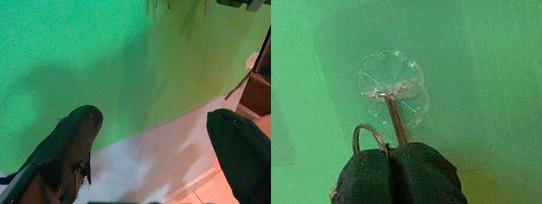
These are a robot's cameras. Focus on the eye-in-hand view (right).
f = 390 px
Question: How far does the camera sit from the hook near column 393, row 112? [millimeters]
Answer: 119 mm

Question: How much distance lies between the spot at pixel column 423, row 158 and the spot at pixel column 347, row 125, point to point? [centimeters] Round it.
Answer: 5 cm

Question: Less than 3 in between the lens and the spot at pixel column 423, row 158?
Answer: no

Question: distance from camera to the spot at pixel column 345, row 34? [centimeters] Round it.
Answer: 12 cm

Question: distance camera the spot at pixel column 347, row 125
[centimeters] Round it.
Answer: 13 cm

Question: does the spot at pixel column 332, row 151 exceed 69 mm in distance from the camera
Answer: yes

